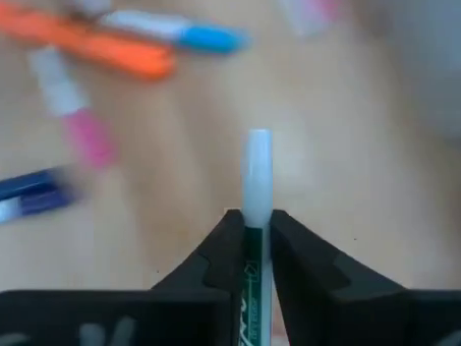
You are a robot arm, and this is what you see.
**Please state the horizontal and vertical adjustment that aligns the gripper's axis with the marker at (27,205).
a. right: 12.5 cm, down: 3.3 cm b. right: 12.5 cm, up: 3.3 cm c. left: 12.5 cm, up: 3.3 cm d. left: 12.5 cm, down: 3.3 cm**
d.

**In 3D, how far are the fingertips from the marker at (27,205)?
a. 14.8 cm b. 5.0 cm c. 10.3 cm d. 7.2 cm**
a.

